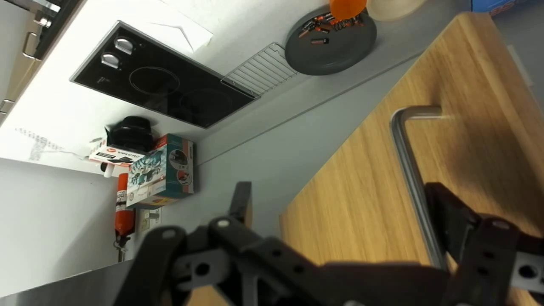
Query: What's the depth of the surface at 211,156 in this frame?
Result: 1.289 meters
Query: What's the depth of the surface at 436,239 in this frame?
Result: 0.138 meters
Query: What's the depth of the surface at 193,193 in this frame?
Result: 1.289 meters
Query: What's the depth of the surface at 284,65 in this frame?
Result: 0.959 meters
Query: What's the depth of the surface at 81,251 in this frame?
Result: 1.388 meters
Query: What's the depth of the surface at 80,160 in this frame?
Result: 1.373 meters
